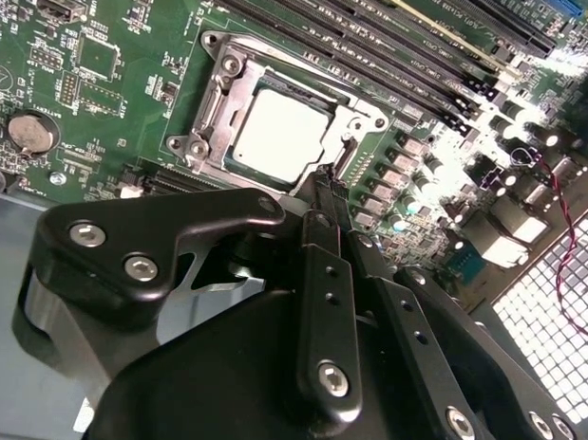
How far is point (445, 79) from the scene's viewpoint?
0.614 feet

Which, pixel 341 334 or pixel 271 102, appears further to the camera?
pixel 271 102

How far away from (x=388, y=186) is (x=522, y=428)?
15.7 centimetres

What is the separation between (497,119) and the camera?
205mm

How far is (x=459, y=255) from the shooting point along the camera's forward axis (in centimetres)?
25.7

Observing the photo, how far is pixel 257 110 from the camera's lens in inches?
7.27

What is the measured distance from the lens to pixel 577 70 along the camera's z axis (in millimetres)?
193

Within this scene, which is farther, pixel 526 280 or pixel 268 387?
pixel 526 280

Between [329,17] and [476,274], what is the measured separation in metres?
0.19

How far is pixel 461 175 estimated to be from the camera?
0.735 ft

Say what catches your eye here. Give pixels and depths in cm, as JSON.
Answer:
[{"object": "cpu", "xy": [278, 135], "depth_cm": 19.3}]

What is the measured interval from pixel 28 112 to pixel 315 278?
0.581 feet

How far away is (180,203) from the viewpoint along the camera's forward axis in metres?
0.10

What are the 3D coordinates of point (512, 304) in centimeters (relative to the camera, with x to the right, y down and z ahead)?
(13.0, 5.1, 22.3)

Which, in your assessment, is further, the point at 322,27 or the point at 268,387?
the point at 322,27

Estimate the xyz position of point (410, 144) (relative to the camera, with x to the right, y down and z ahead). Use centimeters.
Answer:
(6.3, -4.1, 20.2)

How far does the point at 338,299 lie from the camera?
0.277 feet

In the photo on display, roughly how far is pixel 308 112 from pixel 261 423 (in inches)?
6.07
